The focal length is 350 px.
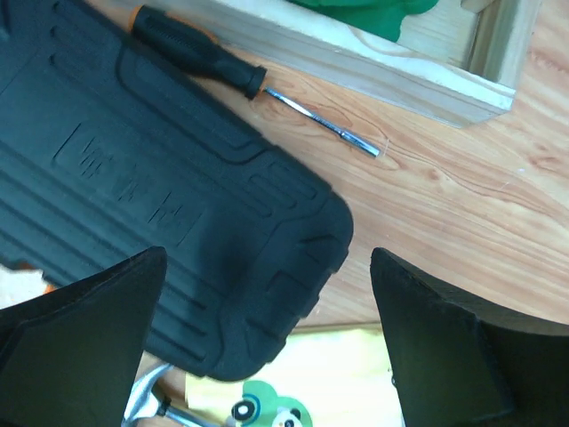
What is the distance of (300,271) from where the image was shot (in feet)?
0.647

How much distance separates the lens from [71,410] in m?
0.084

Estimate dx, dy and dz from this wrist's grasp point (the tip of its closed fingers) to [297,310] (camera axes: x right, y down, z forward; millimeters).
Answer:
(15, 37, 49)

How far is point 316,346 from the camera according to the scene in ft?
0.847

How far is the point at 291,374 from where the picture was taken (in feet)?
0.843

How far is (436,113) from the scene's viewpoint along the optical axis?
273mm

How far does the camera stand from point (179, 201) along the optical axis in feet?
0.616

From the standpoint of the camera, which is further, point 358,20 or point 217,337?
point 358,20

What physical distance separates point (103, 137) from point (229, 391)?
192mm

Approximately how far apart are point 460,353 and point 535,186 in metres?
0.293

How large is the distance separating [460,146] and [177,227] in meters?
0.238

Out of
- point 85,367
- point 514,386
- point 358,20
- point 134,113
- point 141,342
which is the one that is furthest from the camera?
point 358,20

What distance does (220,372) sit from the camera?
0.624ft

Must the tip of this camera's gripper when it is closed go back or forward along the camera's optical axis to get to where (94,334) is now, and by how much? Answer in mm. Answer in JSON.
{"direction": "back", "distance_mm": 55}

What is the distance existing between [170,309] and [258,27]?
181 mm

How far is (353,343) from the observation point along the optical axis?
258 millimetres

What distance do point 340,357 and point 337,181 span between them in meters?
0.134

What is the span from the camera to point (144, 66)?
18.5 cm

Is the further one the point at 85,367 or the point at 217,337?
the point at 217,337

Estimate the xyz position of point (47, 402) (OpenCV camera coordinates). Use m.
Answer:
(-0.052, 0.042, 0.076)

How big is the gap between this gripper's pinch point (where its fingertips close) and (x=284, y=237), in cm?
4.9

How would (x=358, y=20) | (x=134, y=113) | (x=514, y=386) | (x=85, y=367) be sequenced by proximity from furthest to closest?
(x=358, y=20)
(x=134, y=113)
(x=85, y=367)
(x=514, y=386)

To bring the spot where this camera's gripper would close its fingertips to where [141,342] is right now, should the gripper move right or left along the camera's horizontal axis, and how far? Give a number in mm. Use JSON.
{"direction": "left", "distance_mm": 45}

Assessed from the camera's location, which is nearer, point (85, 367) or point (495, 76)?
point (85, 367)

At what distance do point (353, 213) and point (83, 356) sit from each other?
21.7 cm

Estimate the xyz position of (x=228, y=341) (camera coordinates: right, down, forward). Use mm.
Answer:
(-29, 72, 190)

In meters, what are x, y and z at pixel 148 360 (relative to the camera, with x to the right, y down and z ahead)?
(-0.096, 0.108, 0.247)
